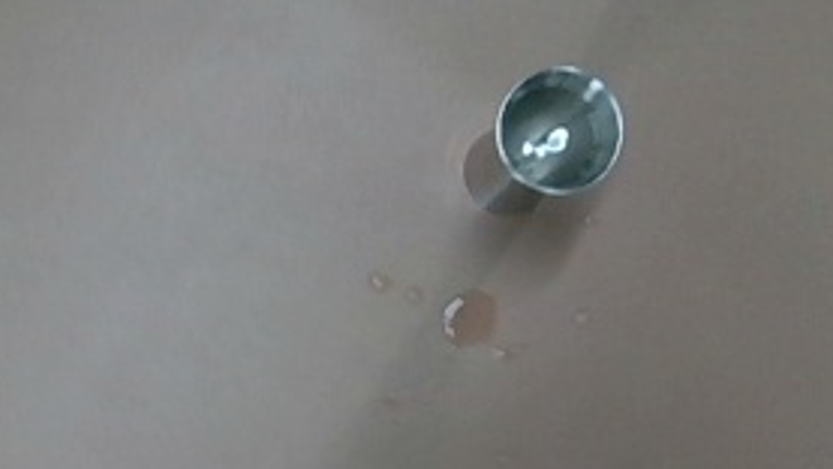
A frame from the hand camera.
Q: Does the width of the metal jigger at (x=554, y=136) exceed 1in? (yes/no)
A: yes
